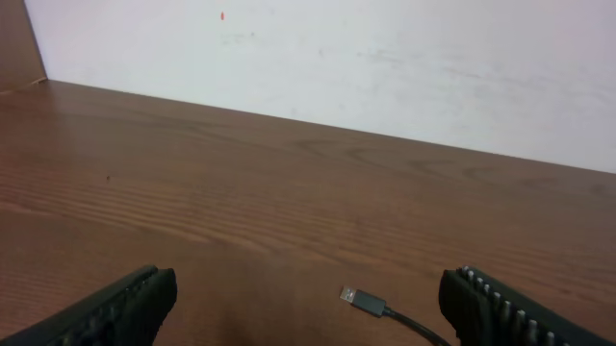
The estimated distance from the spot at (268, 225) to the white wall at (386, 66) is 366 mm.
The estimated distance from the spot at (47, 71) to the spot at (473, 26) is 786 mm.
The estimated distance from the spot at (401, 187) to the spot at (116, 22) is 564 mm.
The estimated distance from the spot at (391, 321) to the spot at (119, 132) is 464 mm.
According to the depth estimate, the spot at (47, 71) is 602 mm from the camera.
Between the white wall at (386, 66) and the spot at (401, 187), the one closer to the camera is the spot at (401, 187).
